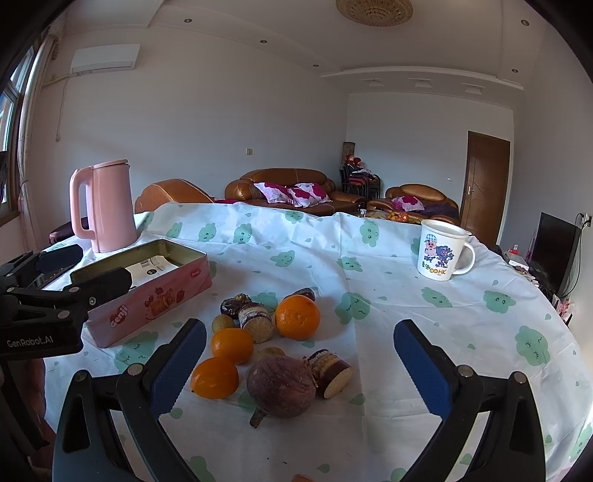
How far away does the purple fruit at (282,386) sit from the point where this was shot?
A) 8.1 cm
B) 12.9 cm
B)
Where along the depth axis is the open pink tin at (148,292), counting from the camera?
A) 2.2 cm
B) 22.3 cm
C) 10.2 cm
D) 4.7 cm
B)
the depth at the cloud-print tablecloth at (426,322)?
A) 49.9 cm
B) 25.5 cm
B)
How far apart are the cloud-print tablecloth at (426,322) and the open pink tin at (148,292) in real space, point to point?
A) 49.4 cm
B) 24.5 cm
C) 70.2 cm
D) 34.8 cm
D)
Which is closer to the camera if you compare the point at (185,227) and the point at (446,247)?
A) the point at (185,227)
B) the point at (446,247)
B)
